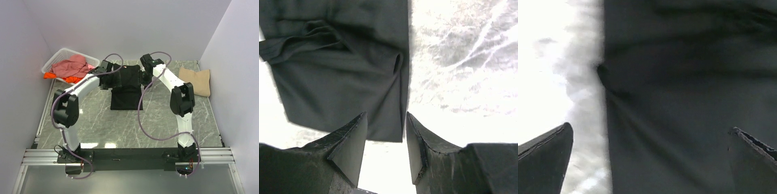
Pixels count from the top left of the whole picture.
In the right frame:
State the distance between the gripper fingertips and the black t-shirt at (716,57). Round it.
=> around 12 centimeters
